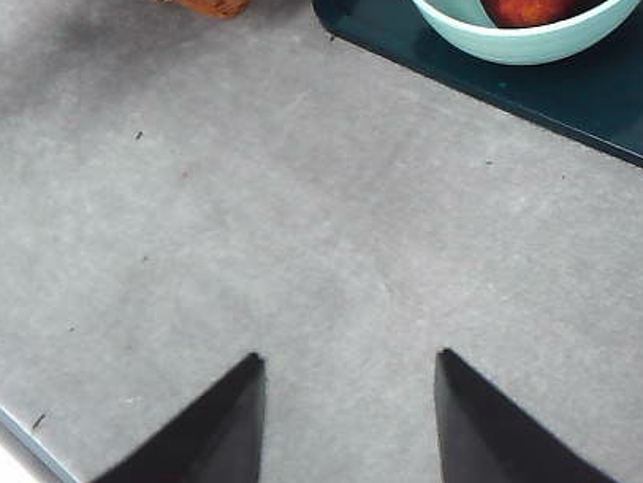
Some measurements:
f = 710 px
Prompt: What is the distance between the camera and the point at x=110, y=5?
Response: The camera sees the point at x=110, y=5 at a depth of 45.8 cm.

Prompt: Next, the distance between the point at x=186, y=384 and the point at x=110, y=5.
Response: distance from the point at x=186, y=384 to the point at x=110, y=5 is roughly 25.8 cm

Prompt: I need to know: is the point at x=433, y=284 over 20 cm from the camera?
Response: yes

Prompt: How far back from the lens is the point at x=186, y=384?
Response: The distance between the lens and the point at x=186, y=384 is 34.2 cm.

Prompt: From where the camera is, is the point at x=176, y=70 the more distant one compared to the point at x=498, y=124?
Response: yes

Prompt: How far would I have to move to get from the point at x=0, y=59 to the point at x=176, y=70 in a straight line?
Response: The straight-line distance between the point at x=0, y=59 and the point at x=176, y=70 is 13.5 cm.

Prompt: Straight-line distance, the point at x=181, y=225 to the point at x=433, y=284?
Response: The 3D distance between the point at x=181, y=225 and the point at x=433, y=284 comes to 13.8 cm.

